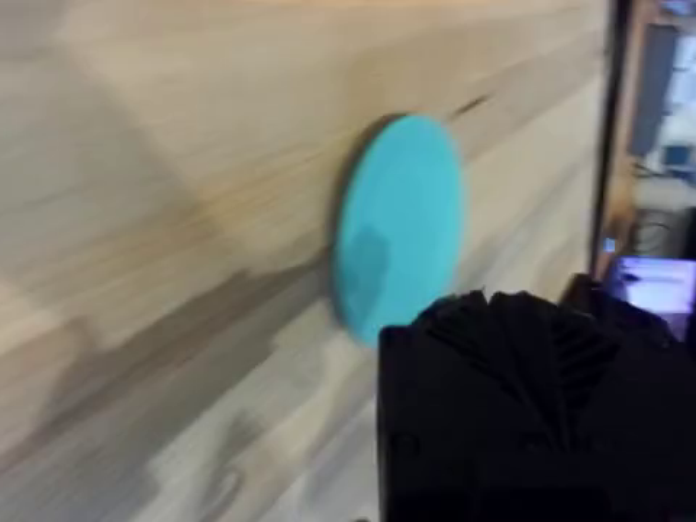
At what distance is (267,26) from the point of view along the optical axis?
0.565 feet

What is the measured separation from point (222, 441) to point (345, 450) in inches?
3.41

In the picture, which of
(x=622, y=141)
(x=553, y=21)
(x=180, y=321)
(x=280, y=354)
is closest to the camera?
(x=180, y=321)

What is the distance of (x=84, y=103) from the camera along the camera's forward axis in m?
0.130

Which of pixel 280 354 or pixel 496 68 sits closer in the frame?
pixel 280 354

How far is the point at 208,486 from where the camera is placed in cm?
18.3

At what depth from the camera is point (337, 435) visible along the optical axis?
0.806 ft

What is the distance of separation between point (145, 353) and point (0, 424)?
38 mm

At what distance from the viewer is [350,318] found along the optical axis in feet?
0.747

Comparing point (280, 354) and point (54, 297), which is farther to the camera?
point (280, 354)

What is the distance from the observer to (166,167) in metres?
0.149

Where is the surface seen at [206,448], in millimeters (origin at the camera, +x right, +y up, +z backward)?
(-47, -63, -179)

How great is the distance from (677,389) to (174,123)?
15.4cm

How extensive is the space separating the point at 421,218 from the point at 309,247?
3.15 inches

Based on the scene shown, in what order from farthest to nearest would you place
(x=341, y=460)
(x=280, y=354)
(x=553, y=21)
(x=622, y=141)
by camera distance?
1. (x=622, y=141)
2. (x=553, y=21)
3. (x=341, y=460)
4. (x=280, y=354)

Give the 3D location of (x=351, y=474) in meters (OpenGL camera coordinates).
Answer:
(0.002, -0.107, -0.263)

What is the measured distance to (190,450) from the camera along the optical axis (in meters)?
0.174

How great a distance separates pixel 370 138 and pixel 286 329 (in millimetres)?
89

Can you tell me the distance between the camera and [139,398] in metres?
0.155

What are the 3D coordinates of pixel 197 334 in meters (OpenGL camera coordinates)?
(-0.047, -0.023, -0.167)

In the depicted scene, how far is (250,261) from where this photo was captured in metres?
0.180

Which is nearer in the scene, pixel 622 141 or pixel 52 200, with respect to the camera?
pixel 52 200

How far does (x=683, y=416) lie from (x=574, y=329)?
0.132 ft
